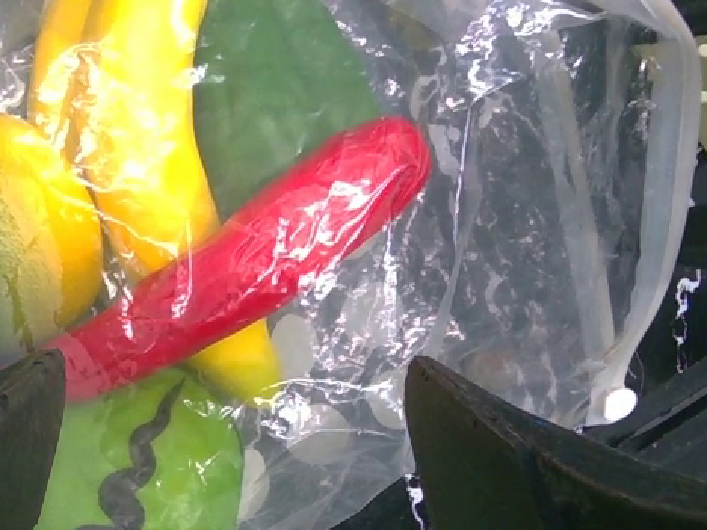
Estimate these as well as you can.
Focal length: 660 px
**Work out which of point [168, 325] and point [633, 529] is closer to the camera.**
Point [633, 529] is nearer.

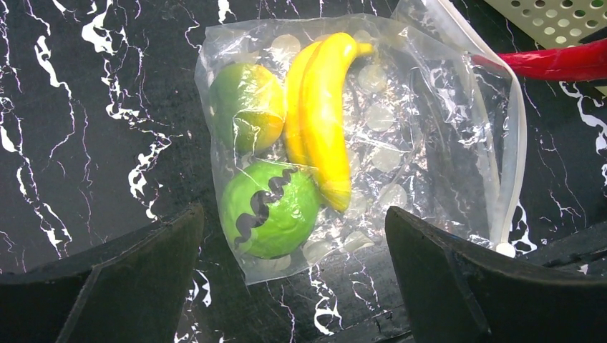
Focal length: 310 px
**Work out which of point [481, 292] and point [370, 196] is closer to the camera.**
Point [481, 292] is nearer.

